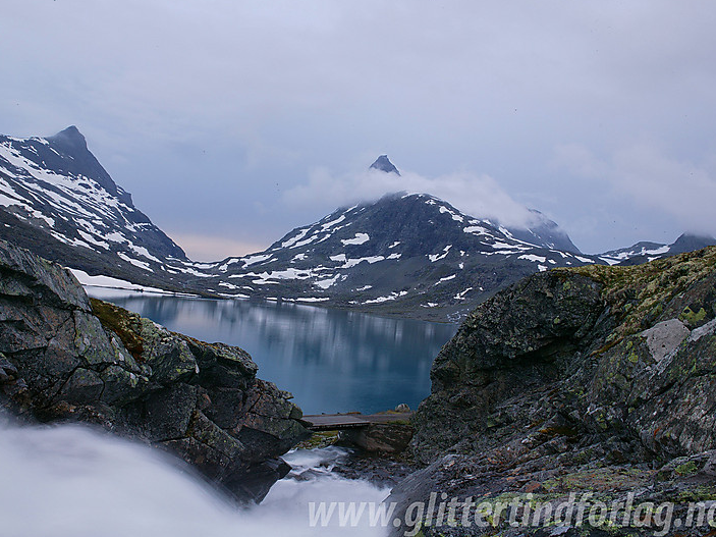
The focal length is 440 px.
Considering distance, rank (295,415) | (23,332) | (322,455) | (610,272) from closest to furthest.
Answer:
(23,332) < (610,272) < (295,415) < (322,455)

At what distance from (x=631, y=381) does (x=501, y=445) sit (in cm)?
493

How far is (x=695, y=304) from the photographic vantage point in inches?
462

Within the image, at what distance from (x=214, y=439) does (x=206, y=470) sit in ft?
4.04

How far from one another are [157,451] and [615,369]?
15547mm

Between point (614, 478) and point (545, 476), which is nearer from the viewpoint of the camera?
point (614, 478)

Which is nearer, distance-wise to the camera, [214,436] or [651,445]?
[651,445]

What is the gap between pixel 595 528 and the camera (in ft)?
22.4

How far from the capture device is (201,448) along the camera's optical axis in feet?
59.6

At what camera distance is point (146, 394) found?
16822mm

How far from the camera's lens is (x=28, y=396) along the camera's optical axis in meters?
13.0

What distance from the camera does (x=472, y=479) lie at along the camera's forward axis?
11.8 m

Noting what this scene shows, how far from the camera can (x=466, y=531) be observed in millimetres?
8647

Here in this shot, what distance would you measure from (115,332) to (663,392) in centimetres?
1718

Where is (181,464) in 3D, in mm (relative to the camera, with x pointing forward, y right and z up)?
(17073, -6893, -7633)

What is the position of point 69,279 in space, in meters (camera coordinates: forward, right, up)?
(16.23, -10.86, -0.42)

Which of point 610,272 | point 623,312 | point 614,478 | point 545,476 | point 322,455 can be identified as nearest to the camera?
point 614,478

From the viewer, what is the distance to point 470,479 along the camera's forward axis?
11.9 m

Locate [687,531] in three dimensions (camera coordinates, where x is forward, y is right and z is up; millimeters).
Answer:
(6043, 4321, -3450)

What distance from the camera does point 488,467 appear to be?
1250cm

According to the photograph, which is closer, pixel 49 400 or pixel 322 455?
pixel 49 400

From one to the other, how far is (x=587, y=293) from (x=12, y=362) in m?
21.3

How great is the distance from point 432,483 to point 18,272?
14.5 metres
